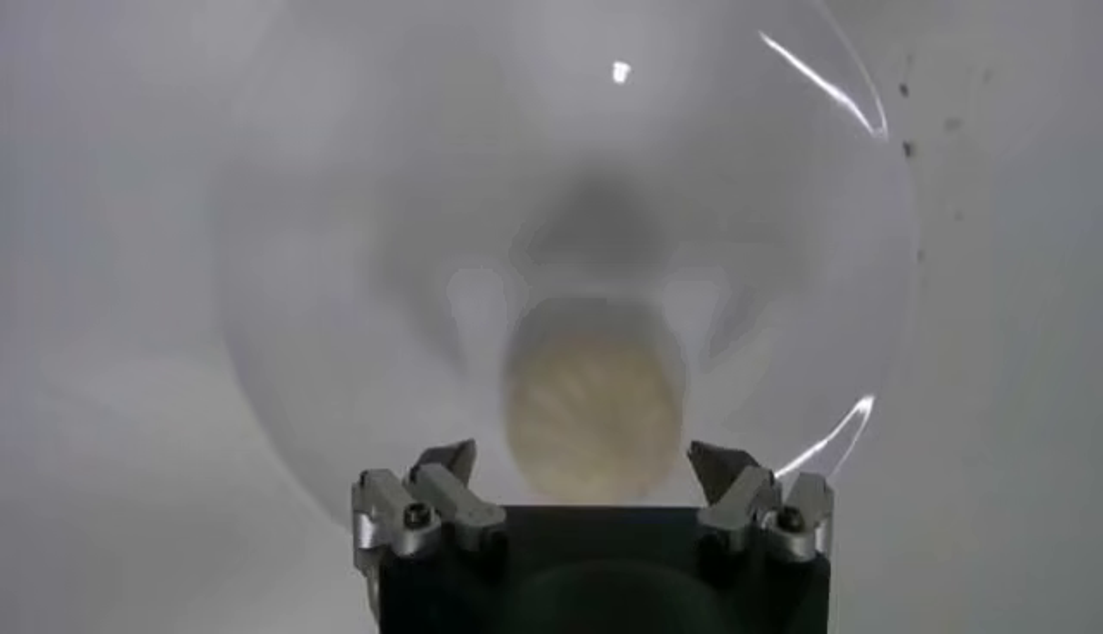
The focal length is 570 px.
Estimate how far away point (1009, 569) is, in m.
0.299
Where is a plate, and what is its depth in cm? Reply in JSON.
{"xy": [347, 261], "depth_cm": 25.7}
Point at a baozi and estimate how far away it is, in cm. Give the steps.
Location: (590, 402)
Edge pixels: (507, 420), (679, 420)
Apparent size = 679 − 507 = 172 px
Real size ≈ 8.3 cm
Depth = focal length × real size ÷ apparent size = 570 × 8.3 ÷ 172 = 27.5 cm
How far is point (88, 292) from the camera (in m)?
0.253
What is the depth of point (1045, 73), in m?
0.289
